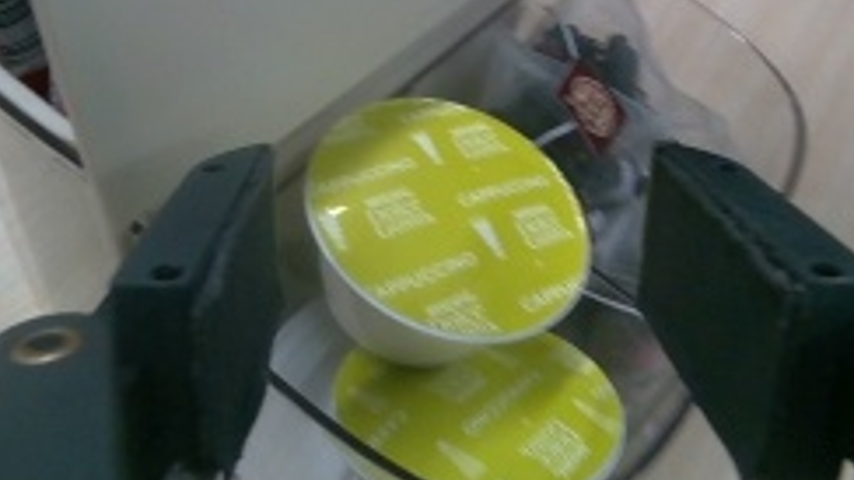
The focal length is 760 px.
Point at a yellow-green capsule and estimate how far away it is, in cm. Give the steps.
Position in the image: (484, 422)
Opposite edges: (354, 435), (619, 415)
Apparent size = √((619 - 354)² + (435 - 415)²) = 266 px
Actual size ≈ 4.8 cm
Distance = focal length · actual size / apparent size = 760 · 4.8 / 266 = 13.7 cm
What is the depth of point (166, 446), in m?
0.071
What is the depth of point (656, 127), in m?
0.204
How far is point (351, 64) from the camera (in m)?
0.149
